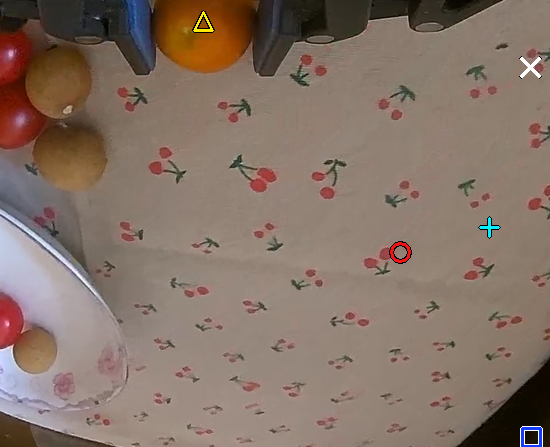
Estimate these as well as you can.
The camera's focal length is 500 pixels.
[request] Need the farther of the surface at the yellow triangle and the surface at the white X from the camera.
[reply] the surface at the white X
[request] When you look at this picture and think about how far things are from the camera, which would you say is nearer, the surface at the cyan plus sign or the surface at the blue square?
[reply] the surface at the cyan plus sign
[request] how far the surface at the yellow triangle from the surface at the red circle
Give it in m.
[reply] 0.135m
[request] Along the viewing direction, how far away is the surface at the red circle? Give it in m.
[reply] 0.216m
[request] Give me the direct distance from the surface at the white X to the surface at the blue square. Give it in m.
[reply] 0.244m
